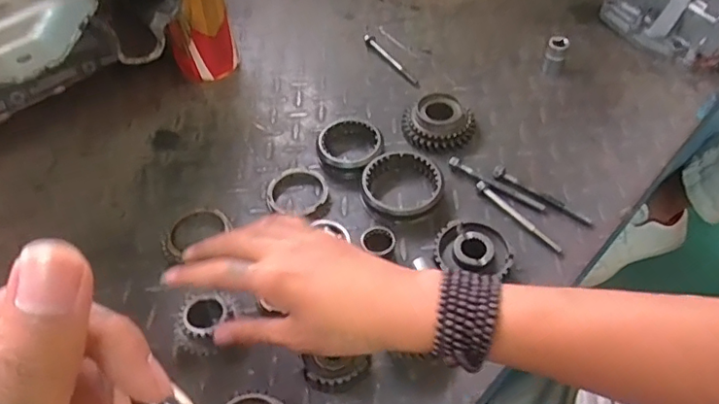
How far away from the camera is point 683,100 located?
62.4 cm

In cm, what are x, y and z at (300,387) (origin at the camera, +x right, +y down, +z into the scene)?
(-4.7, 14.7, 43.3)

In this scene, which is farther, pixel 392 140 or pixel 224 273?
pixel 392 140

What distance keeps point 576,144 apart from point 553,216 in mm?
111

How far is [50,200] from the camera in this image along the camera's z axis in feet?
1.87

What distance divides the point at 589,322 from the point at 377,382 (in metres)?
0.17

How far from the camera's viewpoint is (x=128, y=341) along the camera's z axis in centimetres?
16.0

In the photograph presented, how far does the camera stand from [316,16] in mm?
778

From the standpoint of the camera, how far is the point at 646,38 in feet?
2.28

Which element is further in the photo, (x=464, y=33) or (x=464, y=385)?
(x=464, y=33)

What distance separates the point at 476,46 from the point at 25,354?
0.67 m

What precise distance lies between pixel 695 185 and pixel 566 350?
57.8cm

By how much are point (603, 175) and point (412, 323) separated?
0.32 meters

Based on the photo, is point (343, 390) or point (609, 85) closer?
point (343, 390)

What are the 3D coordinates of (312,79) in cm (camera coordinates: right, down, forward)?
(-5.9, -15.3, 67.9)

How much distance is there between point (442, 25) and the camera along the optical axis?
73.8 cm

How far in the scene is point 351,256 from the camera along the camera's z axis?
15.02 inches

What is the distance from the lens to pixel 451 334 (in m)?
0.34

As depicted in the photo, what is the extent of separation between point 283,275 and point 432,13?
524 millimetres

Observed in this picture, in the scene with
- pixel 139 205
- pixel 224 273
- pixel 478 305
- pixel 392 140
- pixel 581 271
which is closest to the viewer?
pixel 478 305

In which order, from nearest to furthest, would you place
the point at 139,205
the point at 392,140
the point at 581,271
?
the point at 581,271, the point at 139,205, the point at 392,140

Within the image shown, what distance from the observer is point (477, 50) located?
702 millimetres

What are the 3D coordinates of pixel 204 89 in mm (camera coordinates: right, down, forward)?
(-190, -138, 672)
